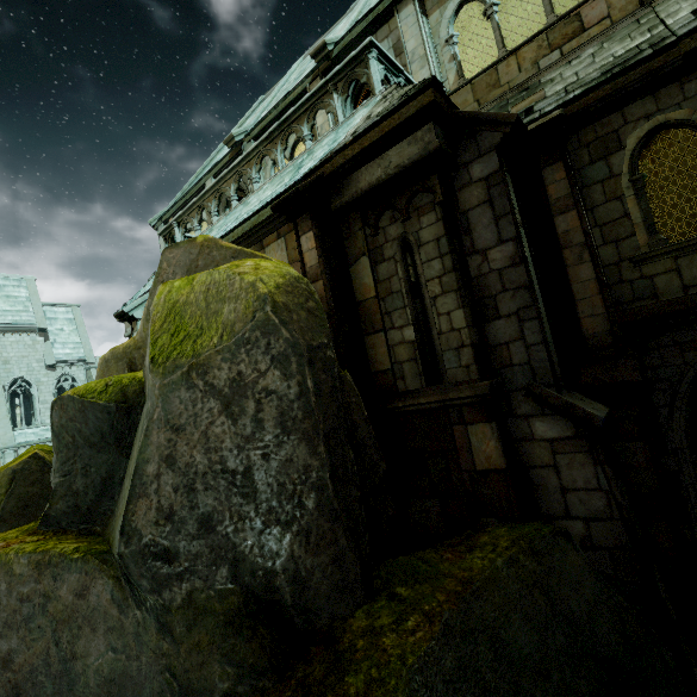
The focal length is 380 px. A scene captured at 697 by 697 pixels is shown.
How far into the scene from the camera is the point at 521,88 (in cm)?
762

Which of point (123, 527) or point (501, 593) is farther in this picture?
point (501, 593)

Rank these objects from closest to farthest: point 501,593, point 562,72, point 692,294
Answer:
point 501,593, point 692,294, point 562,72

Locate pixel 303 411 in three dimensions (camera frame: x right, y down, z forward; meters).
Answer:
(-0.36, 0.50, 3.05)

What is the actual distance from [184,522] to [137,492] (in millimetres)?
462

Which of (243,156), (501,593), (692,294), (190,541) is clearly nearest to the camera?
(190,541)

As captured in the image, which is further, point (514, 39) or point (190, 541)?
point (514, 39)

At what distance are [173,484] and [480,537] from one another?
310 cm

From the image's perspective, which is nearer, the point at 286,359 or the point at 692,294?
the point at 286,359

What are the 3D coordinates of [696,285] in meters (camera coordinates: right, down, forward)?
(5.01, -0.91, 5.49)

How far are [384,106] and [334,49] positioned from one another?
6101mm

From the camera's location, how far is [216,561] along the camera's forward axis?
9.53 ft

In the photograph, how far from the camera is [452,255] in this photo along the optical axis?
5609mm

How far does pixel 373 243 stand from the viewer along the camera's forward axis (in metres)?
6.49

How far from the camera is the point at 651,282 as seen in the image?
5.82 metres

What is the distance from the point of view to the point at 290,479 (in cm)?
298

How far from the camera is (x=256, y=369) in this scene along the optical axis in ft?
10.0

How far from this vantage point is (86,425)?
3685 mm

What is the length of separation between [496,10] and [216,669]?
1167 centimetres

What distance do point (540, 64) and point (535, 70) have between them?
12 centimetres

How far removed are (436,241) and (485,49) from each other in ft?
62.1

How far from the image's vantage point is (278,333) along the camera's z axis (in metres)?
3.06

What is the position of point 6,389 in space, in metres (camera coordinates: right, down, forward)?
(-27.95, 3.31, 31.18)
